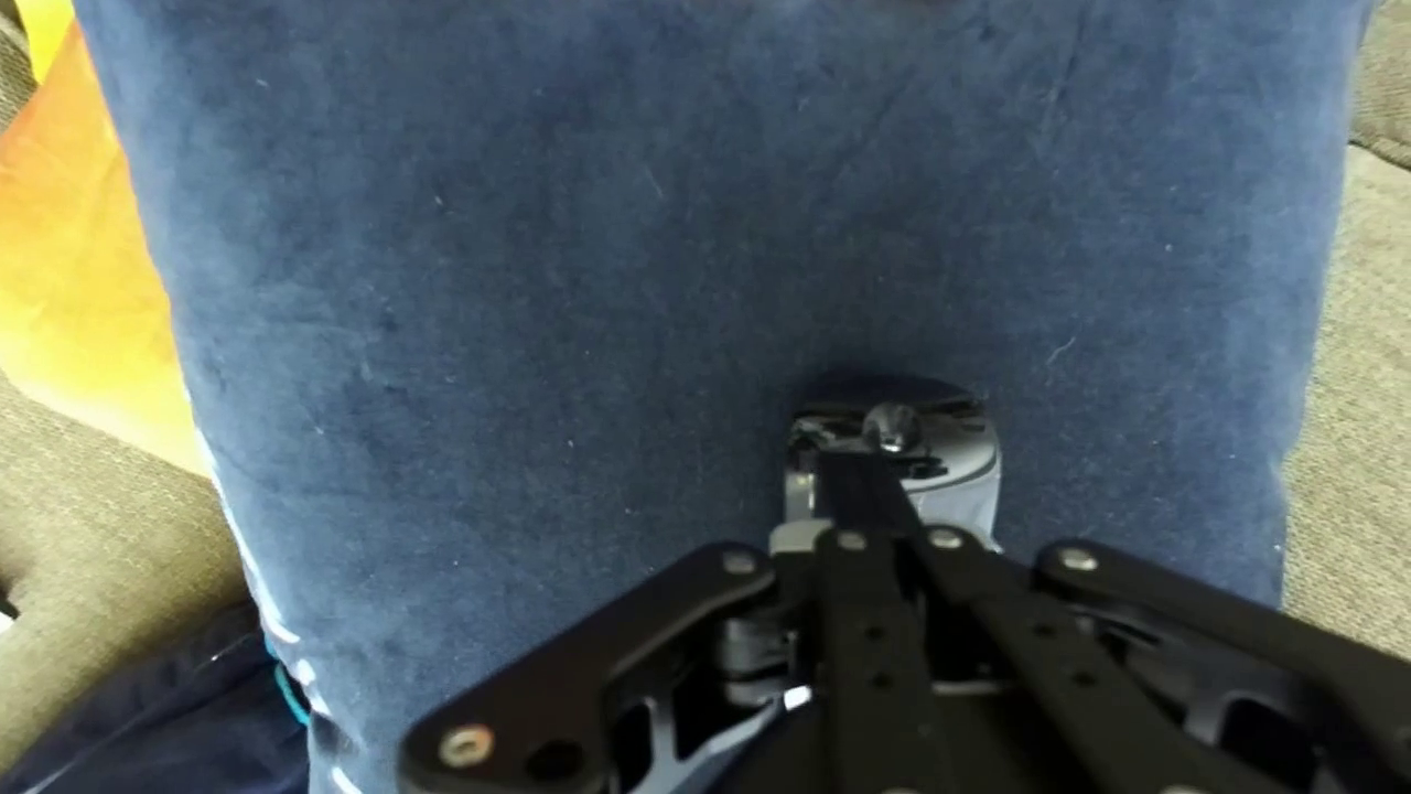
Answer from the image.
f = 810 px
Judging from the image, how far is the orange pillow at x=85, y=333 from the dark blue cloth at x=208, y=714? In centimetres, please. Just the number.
26.0

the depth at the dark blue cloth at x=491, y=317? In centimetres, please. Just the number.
20.1

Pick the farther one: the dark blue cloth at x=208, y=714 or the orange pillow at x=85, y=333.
dark blue cloth

